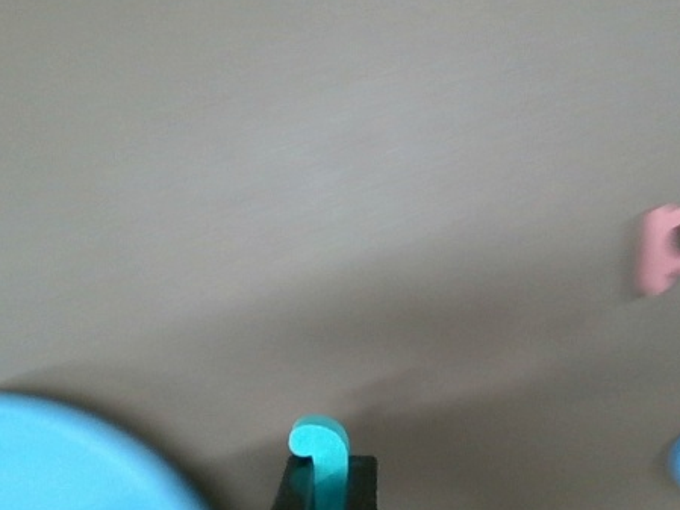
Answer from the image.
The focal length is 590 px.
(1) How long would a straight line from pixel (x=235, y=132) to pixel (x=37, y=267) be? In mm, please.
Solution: roughly 96 millimetres
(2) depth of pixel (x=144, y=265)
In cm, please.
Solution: About 23.4 centimetres.
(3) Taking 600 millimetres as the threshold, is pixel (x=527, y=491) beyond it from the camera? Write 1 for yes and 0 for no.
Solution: 0
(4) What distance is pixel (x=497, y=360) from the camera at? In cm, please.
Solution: 22.5 centimetres.
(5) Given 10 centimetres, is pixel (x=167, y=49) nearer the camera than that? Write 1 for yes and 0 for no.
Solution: 0
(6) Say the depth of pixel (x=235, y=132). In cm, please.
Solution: The depth is 22.9 centimetres.
